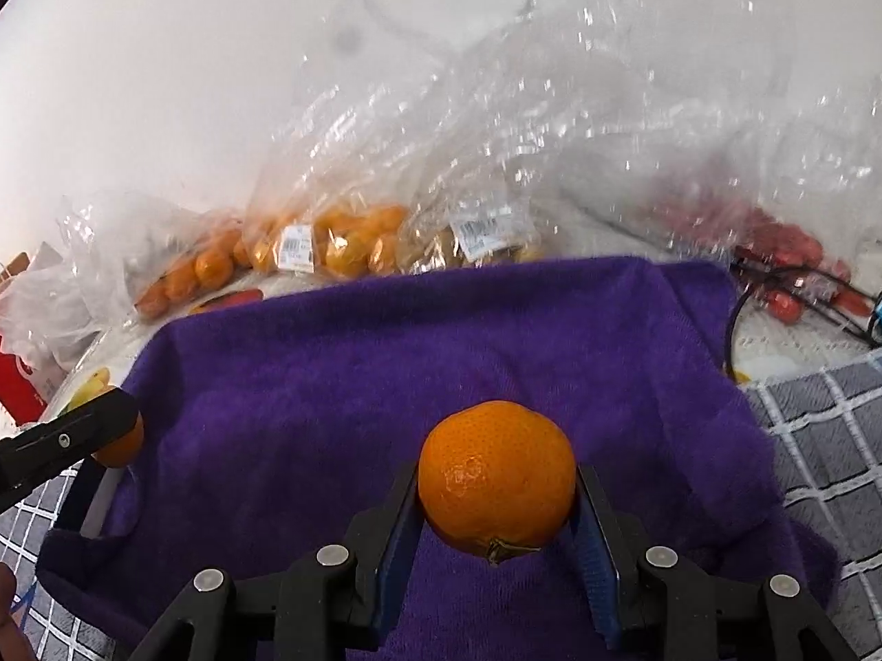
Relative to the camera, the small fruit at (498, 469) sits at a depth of 9.6 cm.
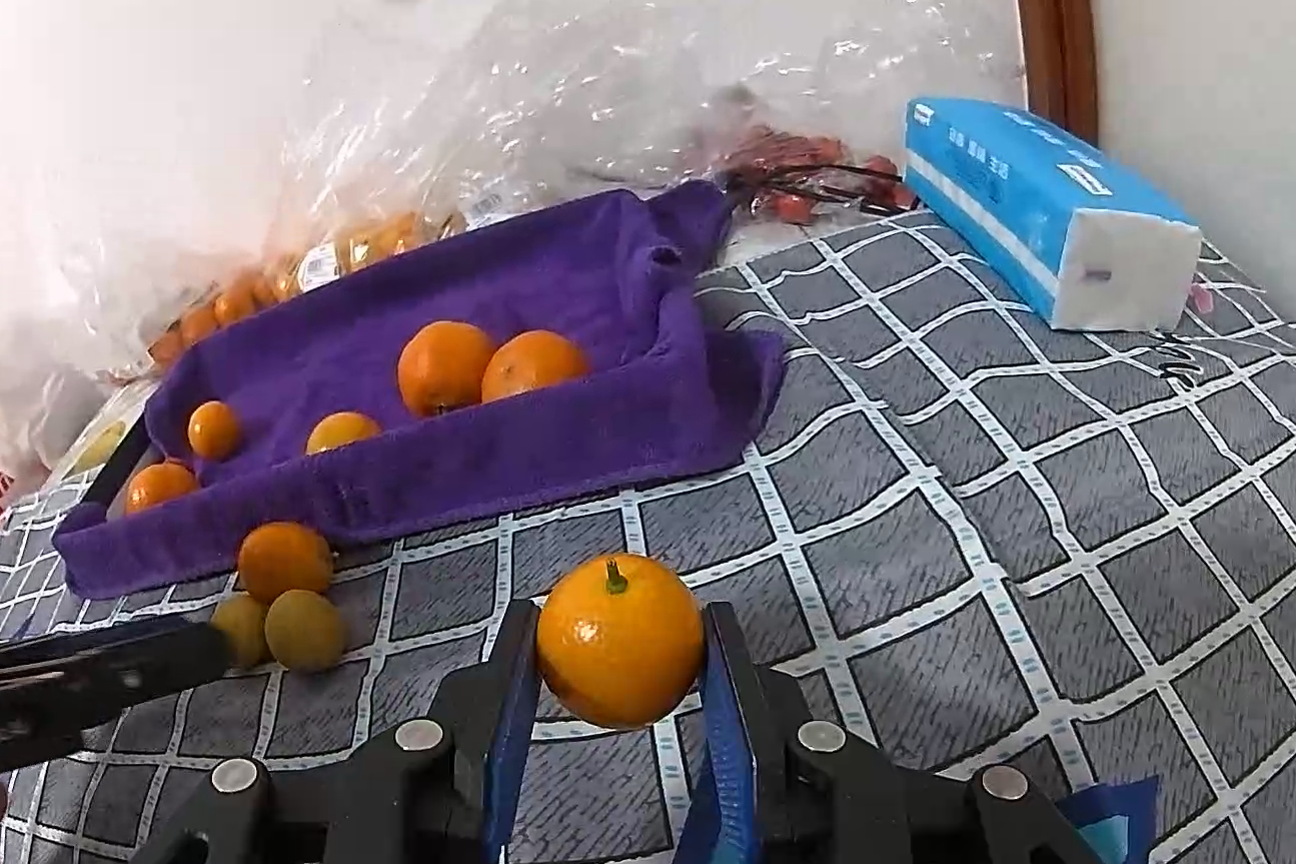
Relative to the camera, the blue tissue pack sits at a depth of 16.8 cm.
